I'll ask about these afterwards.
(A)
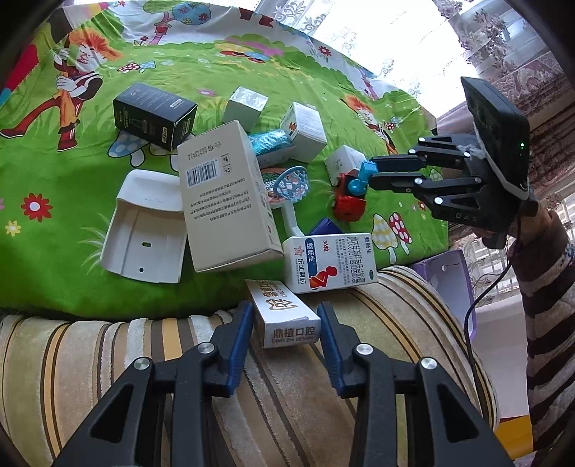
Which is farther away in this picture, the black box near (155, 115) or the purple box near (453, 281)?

The purple box.

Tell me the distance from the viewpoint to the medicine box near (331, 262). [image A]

15.7 cm.

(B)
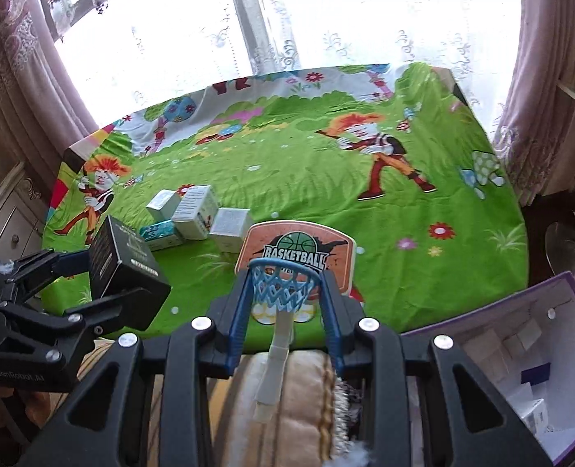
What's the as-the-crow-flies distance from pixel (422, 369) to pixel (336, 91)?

61.3 cm.

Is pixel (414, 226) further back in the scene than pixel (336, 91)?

No.

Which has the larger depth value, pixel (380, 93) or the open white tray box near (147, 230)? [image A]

Pixel (380, 93).

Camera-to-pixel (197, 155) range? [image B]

49.3 cm.

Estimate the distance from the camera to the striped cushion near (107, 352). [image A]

8.6 cm.

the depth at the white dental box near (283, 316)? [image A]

10.8 cm.

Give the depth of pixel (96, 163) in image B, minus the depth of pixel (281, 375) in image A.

37.6 cm.

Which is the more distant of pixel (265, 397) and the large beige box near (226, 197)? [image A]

The large beige box near (226, 197).

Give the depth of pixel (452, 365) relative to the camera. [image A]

13.6 cm.

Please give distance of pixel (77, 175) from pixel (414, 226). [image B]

68.6 cm.

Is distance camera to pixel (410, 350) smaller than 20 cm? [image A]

Yes.

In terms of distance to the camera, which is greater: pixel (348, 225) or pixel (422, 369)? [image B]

Pixel (348, 225).

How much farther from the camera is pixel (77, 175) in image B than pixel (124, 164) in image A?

28.2 cm.

